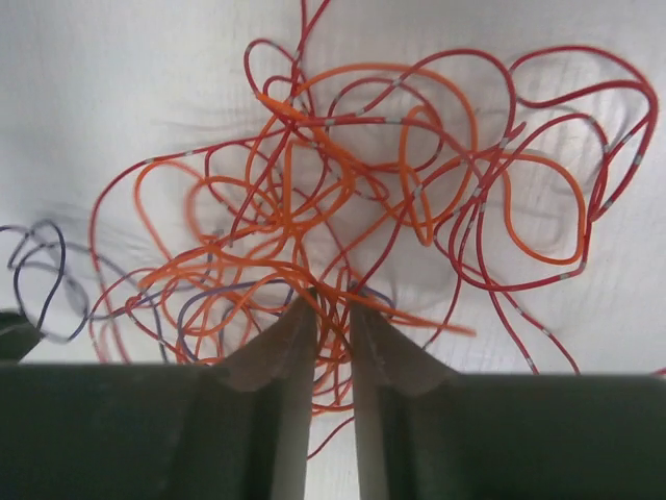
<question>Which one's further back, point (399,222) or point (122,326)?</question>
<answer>The more distant is point (122,326).</answer>
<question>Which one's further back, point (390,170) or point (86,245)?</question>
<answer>The more distant is point (86,245).</answer>
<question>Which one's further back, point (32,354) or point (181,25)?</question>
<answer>The more distant is point (32,354).</answer>
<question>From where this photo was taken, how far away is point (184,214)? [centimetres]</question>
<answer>18.1 cm, roughly.</answer>
